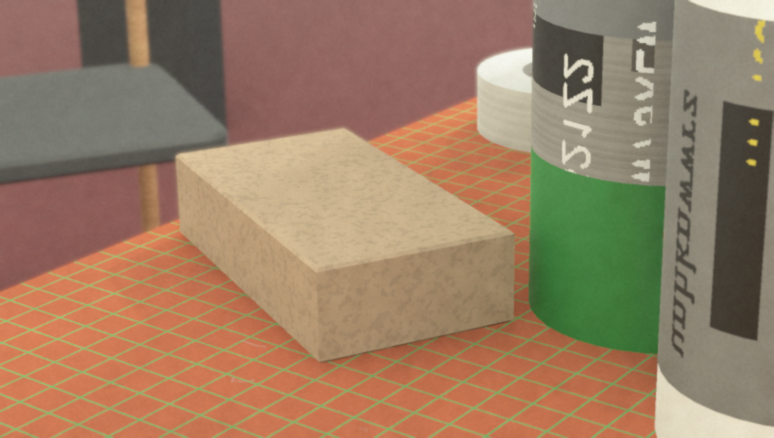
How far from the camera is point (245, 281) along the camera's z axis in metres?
0.400

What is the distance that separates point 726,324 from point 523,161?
202 mm

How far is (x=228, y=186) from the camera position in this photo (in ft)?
1.341

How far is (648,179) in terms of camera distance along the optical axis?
35.3 centimetres

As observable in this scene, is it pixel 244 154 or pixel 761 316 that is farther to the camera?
pixel 244 154

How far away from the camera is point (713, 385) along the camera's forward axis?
0.307 metres

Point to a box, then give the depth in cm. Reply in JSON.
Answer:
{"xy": [345, 243], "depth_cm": 37.1}

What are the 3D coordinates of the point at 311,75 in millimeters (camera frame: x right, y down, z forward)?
(-191, -365, 4151)

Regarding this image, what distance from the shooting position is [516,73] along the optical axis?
1.708 ft

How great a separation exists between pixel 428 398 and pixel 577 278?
0.047 m

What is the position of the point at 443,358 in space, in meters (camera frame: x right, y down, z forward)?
(0.013, 0.031, 0.367)

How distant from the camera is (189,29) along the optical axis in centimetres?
350.9

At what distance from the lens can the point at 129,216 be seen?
3.189m

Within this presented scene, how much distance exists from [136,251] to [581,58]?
141 mm

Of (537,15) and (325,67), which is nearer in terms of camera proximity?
(537,15)

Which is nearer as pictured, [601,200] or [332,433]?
[332,433]

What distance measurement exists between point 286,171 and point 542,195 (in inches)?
3.00

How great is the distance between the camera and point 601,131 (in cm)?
35.4
